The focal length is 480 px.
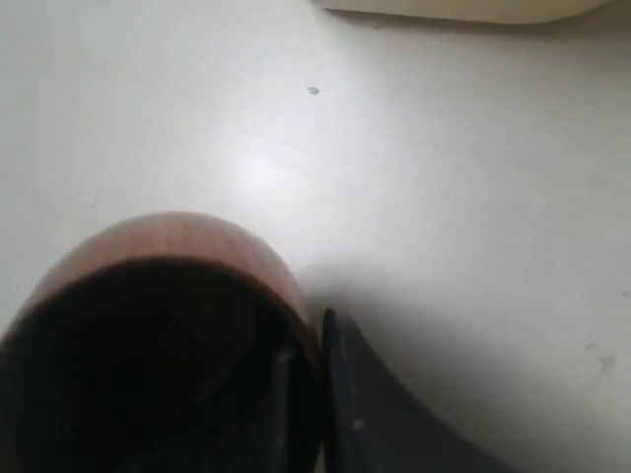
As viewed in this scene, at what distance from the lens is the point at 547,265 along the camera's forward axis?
144 millimetres

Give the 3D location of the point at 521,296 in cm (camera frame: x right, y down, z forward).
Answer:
(6.2, 2.4, 14.5)

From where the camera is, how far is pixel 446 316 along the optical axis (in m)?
0.155

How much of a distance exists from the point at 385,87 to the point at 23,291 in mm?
231

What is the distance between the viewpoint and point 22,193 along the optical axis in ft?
0.989

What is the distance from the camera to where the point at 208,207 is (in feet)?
0.719

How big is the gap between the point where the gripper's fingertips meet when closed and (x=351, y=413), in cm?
4.6

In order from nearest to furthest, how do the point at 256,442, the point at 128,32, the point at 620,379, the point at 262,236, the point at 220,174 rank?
the point at 256,442 → the point at 620,379 → the point at 262,236 → the point at 220,174 → the point at 128,32

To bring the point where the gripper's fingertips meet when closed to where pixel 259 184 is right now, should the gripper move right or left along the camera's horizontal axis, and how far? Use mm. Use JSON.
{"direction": "left", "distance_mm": 22}

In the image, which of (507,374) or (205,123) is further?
(205,123)

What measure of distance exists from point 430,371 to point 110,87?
0.759 ft

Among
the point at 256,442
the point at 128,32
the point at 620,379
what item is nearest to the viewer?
the point at 256,442

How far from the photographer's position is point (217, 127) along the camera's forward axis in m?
0.227

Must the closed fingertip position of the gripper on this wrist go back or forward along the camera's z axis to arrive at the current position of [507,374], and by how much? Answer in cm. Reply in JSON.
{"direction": "forward", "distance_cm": 2.2}

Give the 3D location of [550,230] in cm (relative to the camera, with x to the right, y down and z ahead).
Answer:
(7.0, 0.4, 14.5)

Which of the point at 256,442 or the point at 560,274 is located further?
the point at 560,274

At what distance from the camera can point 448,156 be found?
167 millimetres

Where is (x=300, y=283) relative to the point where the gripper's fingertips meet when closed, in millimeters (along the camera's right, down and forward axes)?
(-5, -6, 65)

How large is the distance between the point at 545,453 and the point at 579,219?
6.6 centimetres

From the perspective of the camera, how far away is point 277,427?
70mm

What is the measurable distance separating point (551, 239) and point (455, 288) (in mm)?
31

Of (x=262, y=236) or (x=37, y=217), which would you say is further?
(x=37, y=217)

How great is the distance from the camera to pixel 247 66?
0.226 m

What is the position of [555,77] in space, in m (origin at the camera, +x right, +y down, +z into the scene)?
(0.076, -0.044, 0.154)

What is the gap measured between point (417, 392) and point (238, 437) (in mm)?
101

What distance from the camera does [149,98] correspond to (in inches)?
10.18

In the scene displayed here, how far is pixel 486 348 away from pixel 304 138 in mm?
105
